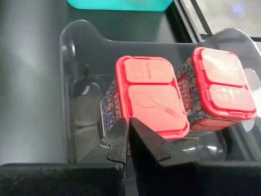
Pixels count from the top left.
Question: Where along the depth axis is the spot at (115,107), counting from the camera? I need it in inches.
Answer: approx. 5.4 in

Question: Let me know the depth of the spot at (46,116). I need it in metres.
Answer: approx. 0.184 m

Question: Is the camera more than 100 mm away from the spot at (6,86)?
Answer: yes

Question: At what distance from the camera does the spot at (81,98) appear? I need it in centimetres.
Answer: approx. 20.2 cm

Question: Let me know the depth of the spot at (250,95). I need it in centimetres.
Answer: approx. 15.5 cm

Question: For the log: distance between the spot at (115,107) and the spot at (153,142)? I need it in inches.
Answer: approx. 2.7 in

